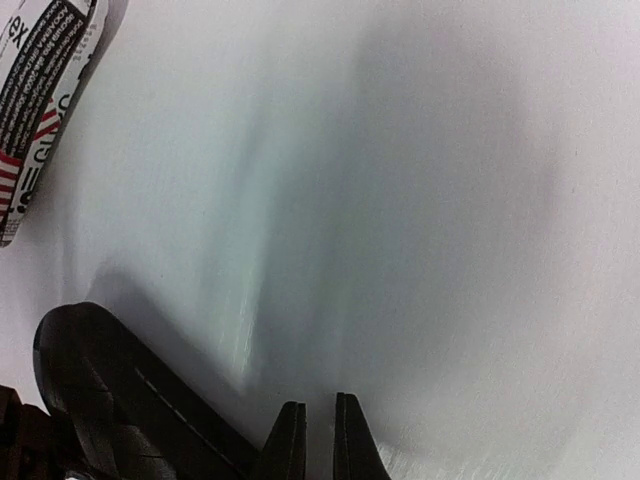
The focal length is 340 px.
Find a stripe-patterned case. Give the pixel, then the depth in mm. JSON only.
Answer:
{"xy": [40, 110], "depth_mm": 110}

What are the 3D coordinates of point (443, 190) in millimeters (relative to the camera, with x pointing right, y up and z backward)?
(33, 13, -83)

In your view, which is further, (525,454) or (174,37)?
(174,37)

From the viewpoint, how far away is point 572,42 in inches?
2.61

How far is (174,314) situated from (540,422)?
0.413 feet

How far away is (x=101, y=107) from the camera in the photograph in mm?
121

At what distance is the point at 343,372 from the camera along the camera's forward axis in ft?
0.313

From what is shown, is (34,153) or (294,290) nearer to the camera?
(294,290)

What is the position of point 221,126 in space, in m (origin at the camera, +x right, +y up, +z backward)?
(-0.029, 0.036, -0.102)

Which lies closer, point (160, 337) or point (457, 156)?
point (457, 156)

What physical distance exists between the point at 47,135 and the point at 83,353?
102mm

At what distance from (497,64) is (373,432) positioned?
0.369 feet

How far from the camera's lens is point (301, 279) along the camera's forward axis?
0.319 ft

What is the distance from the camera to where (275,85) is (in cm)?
9.5

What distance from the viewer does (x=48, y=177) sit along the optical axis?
0.139 metres

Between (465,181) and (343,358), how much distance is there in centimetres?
5.9

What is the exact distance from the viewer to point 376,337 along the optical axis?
0.092m

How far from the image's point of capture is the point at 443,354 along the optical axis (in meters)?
0.086
